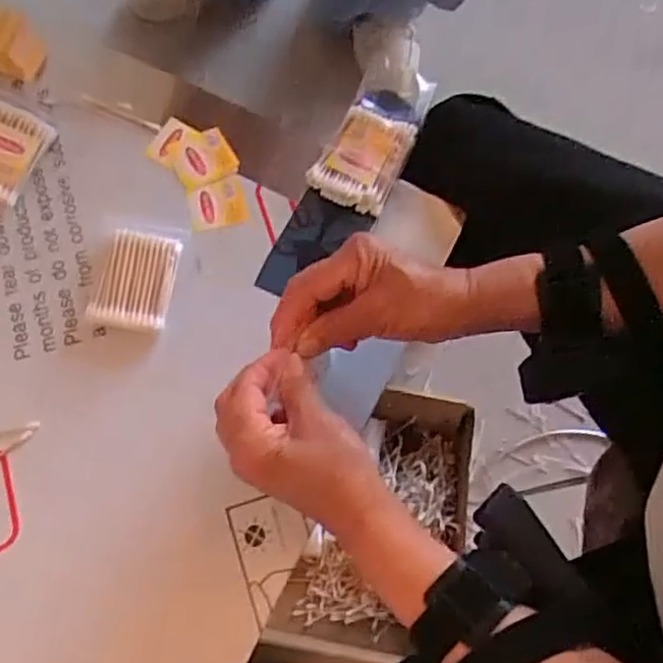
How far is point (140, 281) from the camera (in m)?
0.506
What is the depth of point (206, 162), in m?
0.550
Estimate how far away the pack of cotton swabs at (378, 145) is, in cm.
55.8
